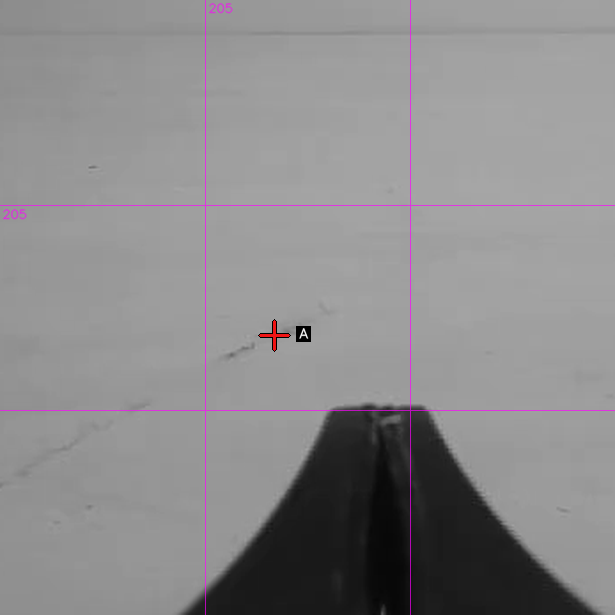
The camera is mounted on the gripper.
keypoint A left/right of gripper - Left.
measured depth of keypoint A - 389 mm.
